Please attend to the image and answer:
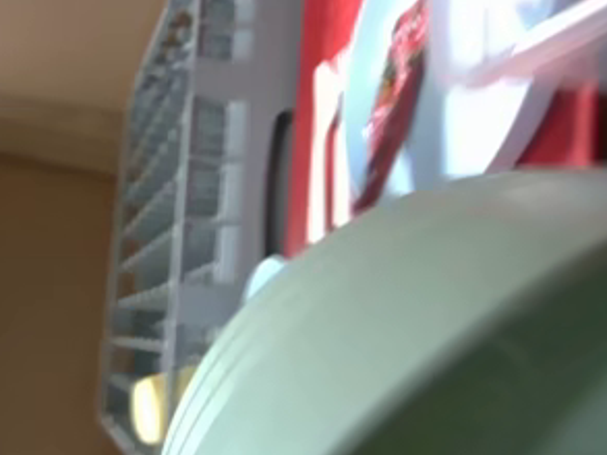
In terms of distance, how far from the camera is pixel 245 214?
0.550 metres

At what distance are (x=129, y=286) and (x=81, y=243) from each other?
19.2cm

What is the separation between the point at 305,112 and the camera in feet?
1.796

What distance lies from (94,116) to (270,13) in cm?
65.7

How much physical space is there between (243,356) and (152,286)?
2.960 feet

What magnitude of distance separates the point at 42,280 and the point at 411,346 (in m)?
1.102

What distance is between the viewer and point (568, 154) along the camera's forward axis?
28.6cm

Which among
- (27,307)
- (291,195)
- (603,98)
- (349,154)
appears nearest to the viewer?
(603,98)

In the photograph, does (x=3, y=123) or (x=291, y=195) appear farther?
(x=3, y=123)

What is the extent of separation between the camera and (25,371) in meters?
1.034

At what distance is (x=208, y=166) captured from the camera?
552 mm

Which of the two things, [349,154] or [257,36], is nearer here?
[349,154]

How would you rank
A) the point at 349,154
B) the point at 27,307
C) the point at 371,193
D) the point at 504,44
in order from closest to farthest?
the point at 504,44 → the point at 371,193 → the point at 349,154 → the point at 27,307

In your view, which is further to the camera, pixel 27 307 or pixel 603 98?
pixel 27 307

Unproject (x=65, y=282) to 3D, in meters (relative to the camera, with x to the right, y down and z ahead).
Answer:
(-0.400, 0.091, 1.082)

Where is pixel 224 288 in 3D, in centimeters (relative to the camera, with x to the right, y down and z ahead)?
(-6.3, 4.9, 53.5)

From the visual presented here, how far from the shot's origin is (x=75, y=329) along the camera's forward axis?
1073 millimetres

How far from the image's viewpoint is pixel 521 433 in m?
0.134

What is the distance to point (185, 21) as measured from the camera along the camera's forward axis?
763 millimetres

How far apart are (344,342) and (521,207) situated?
0.078 ft

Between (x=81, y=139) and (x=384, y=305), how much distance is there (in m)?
1.142

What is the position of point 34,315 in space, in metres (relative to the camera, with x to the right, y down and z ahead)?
(-0.447, 0.145, 1.055)

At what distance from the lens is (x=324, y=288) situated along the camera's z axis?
89mm
